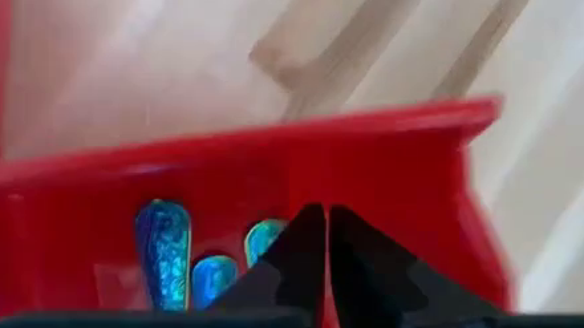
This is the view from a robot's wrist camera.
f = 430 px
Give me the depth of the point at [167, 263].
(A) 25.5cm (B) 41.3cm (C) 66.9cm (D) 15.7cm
(D)
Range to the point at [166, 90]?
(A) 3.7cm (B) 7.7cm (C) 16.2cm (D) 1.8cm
(C)
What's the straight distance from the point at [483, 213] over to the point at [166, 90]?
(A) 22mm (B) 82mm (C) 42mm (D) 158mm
(D)
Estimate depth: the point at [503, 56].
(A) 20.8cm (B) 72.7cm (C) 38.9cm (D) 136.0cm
(A)
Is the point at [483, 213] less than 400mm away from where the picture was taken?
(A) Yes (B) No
(A)
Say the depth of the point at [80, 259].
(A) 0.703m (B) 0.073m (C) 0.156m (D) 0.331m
(C)
